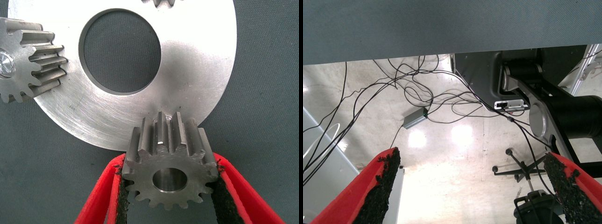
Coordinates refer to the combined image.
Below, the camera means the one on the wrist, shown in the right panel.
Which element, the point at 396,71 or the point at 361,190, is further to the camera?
the point at 396,71

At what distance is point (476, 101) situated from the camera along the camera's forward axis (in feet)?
4.628

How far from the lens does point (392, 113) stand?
56.65 inches

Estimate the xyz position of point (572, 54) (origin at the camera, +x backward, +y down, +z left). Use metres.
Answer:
(-0.850, -0.282, -0.554)

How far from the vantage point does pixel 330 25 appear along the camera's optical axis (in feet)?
0.563

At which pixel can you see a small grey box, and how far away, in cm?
[414, 119], 137.2 cm

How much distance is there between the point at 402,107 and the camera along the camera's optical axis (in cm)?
140.1

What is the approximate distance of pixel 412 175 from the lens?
2136mm

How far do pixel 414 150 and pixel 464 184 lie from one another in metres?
0.967

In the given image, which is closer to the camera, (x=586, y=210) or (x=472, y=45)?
(x=586, y=210)

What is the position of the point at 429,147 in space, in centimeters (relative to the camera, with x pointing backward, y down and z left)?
(-177.3, 32.6, 25.2)

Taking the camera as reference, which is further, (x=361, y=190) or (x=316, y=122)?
(x=316, y=122)

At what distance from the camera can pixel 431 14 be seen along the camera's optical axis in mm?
171

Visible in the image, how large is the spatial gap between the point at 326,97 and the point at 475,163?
1.529 m

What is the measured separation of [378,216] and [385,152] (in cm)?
2.7

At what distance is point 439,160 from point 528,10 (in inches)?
73.79

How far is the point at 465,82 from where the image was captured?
918mm

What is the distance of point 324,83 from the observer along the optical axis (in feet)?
3.997
